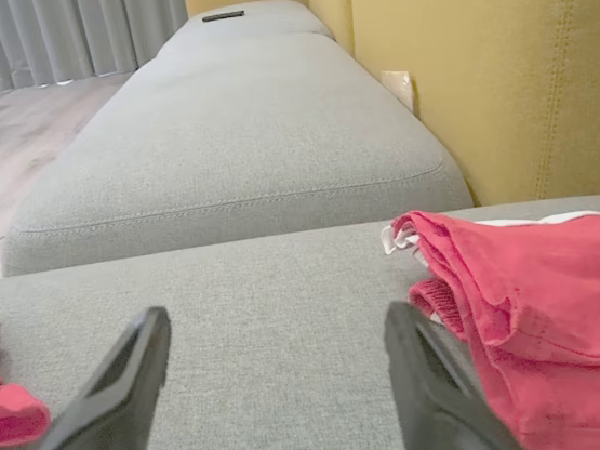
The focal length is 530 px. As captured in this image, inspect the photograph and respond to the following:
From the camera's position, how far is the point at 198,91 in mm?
912

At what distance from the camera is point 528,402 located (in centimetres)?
19.7

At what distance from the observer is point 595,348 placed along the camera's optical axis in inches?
8.14

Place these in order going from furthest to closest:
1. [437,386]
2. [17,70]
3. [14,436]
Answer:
[17,70]
[14,436]
[437,386]

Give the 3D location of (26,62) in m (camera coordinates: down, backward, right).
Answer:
(-1.073, -3.523, -1.809)

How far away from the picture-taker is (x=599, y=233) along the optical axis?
0.935 feet

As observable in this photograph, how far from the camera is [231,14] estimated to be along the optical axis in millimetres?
1984

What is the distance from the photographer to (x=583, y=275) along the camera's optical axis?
24.8 cm

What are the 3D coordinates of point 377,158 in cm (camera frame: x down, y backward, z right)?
(-7.4, -62.1, 8.7)

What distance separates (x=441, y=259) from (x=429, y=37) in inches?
24.37

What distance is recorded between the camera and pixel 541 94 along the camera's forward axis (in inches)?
20.75

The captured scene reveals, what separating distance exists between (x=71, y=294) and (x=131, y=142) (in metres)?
0.408

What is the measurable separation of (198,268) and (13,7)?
3.736m

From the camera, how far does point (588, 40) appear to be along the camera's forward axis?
0.485 metres

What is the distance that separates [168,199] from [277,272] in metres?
0.283

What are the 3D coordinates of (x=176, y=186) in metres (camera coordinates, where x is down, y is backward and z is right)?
(-0.043, -0.606, -0.141)

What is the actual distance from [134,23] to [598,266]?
3702mm

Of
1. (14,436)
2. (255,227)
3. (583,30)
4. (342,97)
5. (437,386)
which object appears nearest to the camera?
(437,386)

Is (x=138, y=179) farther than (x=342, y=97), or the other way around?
(x=342, y=97)

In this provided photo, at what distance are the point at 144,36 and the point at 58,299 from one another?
353.7 cm

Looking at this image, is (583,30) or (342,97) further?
(342,97)

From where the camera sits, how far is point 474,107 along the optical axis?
2.112 ft

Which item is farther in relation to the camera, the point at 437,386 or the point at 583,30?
the point at 583,30
